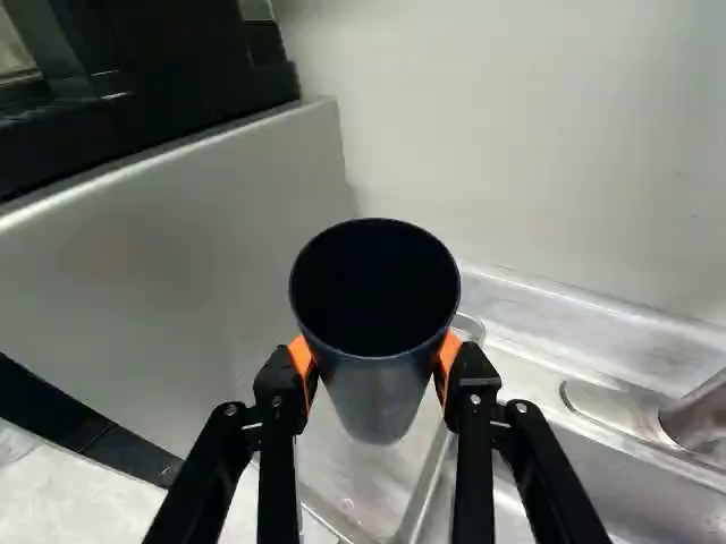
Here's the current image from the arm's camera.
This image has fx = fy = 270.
For this image, determine the depth of the point at [190, 228]. In m, please. Round it. Reply in plain English.
Approximately 0.21 metres.
Tell me how far into the scene the point at [599, 351] sits, measured from the camera. In m, please. Round it. Reply in plain English.
It's 0.39 metres away.
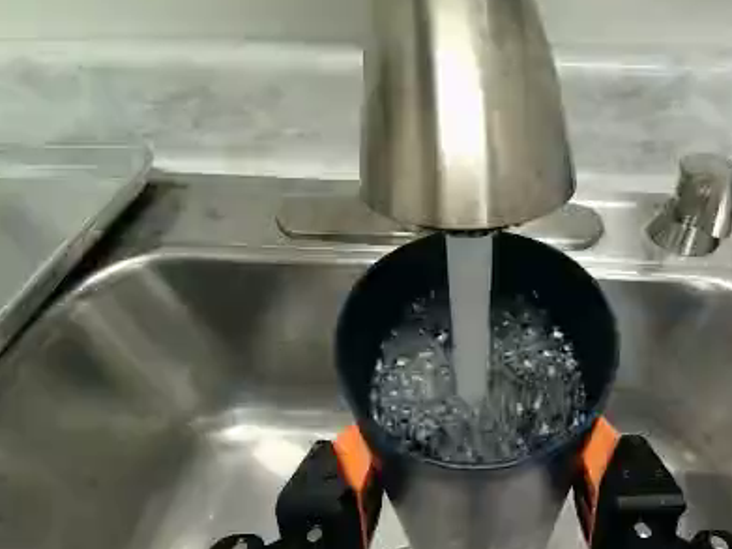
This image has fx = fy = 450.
For this image, determine the depth of the faucet at [467, 75]. In m, please. Round it. Reply in plain English.
Approximately 0.10 metres.
Tell me how far into the scene the sink at [139, 452] sits, measured from the camera. In m, please. Round it. Reply in plain English.
It's 0.43 metres away.
